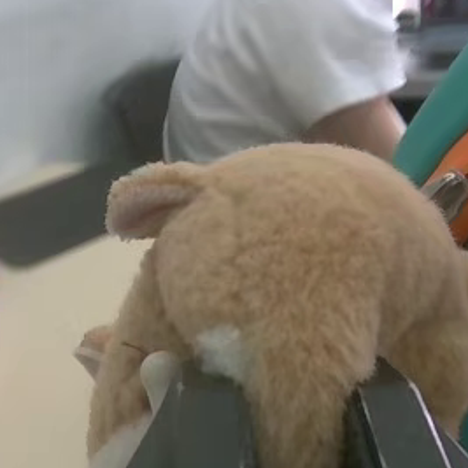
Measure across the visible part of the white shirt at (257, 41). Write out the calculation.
Actual size: about 27.9 cm
Opposite edges: (182, 59), (385, 11)
Apparent size = sqrt((385 - 182)^2 + (59 - 11)^2) = 209 px
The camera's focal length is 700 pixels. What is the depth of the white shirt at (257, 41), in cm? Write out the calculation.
Depth = focal length * actual size / apparent size = 700 * 27.9 / 209 = 93.4 cm
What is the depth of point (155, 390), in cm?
9.4
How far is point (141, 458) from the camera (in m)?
0.07
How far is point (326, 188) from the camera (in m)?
0.09
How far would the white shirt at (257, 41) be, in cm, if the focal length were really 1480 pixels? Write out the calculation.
Depth = focal length * actual size / apparent size = 1480 * 27.9 / 209 = 197.6 cm
